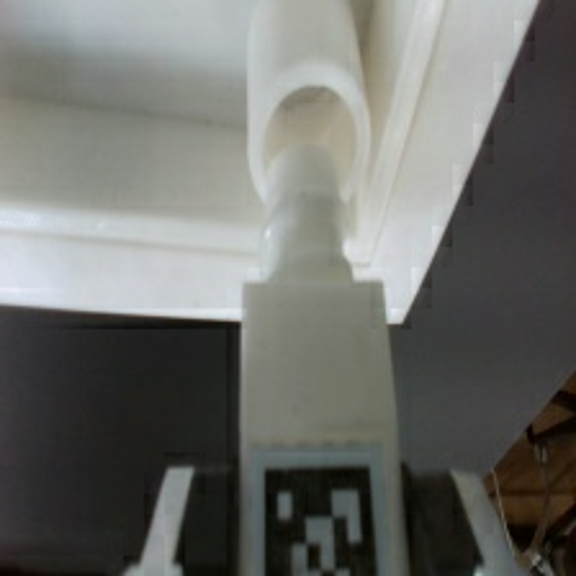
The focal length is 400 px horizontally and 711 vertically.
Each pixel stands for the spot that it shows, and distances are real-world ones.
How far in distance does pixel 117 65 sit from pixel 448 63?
3.72 inches

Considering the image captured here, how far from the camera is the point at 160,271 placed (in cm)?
12.8

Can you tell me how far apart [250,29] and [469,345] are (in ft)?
0.528

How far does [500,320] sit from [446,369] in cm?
3.3

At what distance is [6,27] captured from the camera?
0.115 meters

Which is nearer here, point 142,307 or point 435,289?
point 142,307

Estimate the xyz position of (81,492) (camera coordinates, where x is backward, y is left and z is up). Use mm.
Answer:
(-276, 143, -80)

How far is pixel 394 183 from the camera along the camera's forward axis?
11.8 cm

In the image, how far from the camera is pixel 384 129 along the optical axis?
10.9 cm

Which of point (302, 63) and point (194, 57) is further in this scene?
point (194, 57)

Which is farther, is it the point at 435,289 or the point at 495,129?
the point at 435,289

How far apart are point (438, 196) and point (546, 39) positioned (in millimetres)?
51

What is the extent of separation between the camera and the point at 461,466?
29.9cm

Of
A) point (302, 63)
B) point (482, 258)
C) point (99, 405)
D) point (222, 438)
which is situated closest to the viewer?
point (302, 63)

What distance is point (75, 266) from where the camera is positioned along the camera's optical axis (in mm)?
124

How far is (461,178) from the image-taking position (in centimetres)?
11.8

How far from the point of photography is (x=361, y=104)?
0.100 m

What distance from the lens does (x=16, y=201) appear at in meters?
0.113

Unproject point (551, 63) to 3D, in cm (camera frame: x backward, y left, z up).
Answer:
(-13.8, -8.8, 4.2)

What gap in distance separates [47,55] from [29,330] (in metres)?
0.098

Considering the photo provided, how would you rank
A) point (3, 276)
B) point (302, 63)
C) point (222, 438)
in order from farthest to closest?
point (222, 438) → point (3, 276) → point (302, 63)

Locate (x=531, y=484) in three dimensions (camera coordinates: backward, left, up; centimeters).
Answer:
(-212.6, -124.6, -59.1)

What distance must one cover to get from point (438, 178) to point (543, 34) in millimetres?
51
